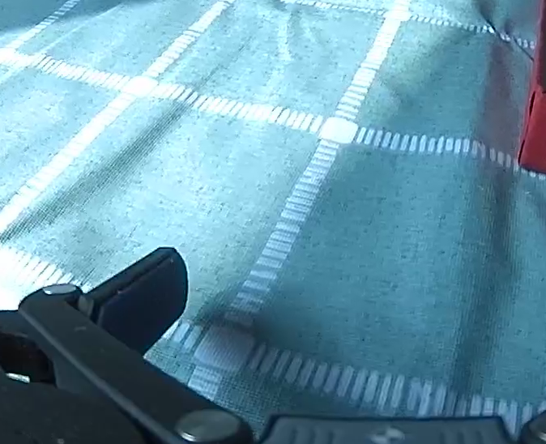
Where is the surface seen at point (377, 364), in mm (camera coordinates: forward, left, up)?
(154, -26, -38)

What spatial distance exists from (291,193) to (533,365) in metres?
0.096

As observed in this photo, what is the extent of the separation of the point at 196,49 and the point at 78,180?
0.323 feet

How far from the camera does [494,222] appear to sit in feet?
0.613

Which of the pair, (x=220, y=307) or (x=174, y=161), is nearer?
(x=220, y=307)

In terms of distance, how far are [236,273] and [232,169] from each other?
4.7 centimetres

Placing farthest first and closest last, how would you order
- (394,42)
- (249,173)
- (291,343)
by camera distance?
(394,42)
(249,173)
(291,343)

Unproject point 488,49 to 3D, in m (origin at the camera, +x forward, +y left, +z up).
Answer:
(0.265, -0.101, 0.081)

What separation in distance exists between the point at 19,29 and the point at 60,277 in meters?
0.184

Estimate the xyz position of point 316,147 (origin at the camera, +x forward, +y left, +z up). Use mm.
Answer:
(220, -16, 27)

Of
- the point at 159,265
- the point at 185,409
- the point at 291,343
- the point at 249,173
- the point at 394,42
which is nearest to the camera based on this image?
the point at 185,409

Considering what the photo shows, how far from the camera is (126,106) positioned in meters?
0.242

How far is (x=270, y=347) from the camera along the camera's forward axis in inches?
6.30

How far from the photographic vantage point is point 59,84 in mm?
256

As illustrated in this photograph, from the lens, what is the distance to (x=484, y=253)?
0.177 metres

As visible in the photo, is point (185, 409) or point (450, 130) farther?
point (450, 130)

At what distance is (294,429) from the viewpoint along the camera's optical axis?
0.067 m

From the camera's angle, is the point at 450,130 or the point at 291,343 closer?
the point at 291,343

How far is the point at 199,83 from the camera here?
0.253m

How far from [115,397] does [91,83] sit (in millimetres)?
207

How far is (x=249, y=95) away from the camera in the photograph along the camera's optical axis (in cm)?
24.7

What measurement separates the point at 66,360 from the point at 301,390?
78 mm

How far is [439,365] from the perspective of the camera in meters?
0.152
